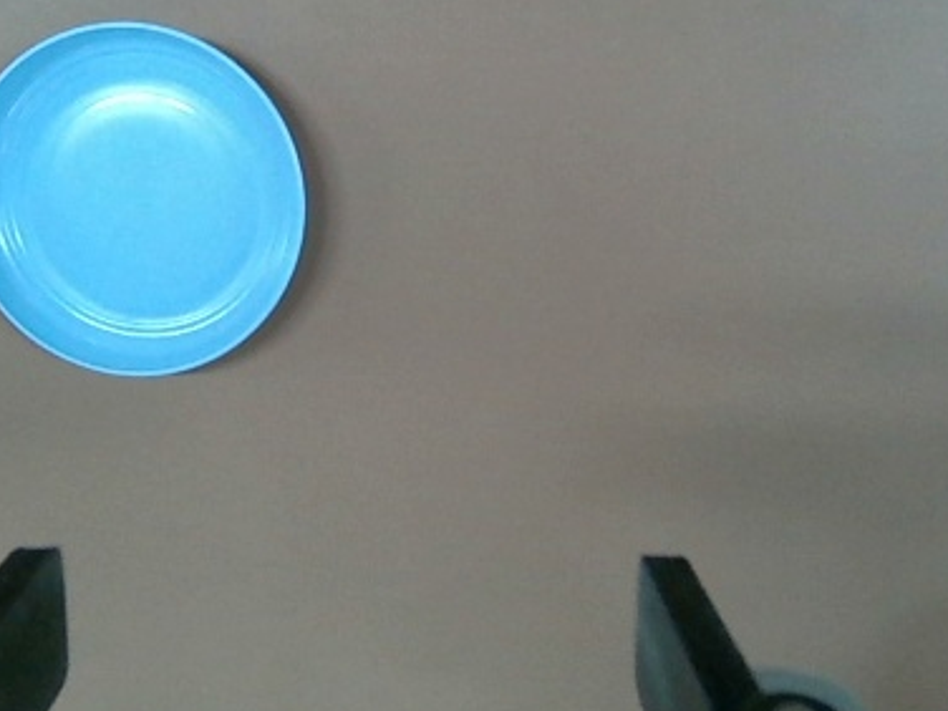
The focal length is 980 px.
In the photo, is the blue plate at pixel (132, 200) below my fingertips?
No.

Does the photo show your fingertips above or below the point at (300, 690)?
Above.

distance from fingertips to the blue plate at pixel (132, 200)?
434mm.

